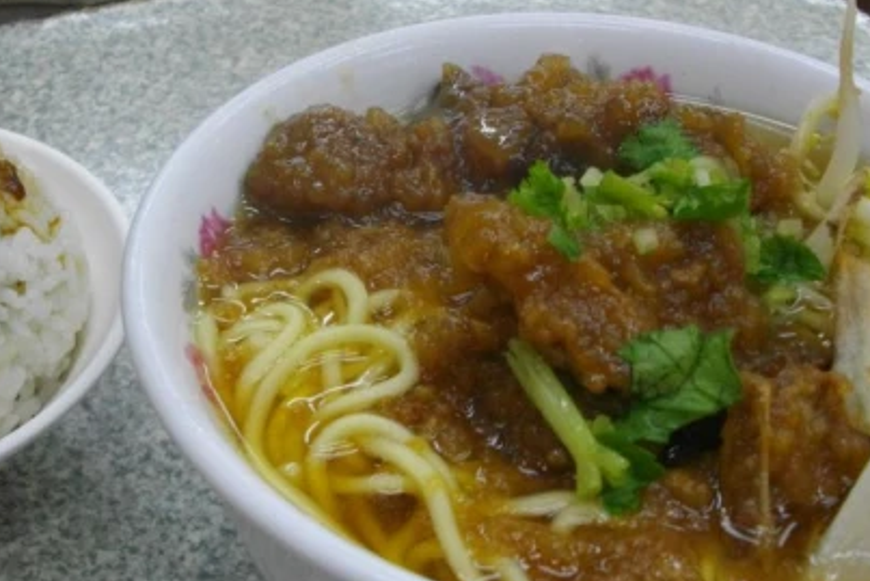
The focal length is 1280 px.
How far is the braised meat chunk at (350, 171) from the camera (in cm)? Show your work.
Opposite edges: (243, 179), (457, 169)
Real size ≈ 5.1 cm
Apparent size = √((457 - 243)² + (179 - 169)²) = 214 px
Distance from the camera = focal length · real size / apparent size = 1280 · 5.1 / 214 = 30.5 cm
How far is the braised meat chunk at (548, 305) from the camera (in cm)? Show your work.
Opposite edges: (444, 216), (627, 371)
Real size ≈ 4.7 cm
Apparent size = √((627 - 444)² + (371 - 216)²) = 240 px
Distance from the camera = focal length · real size / apparent size = 1280 · 4.7 / 240 = 25.1 cm
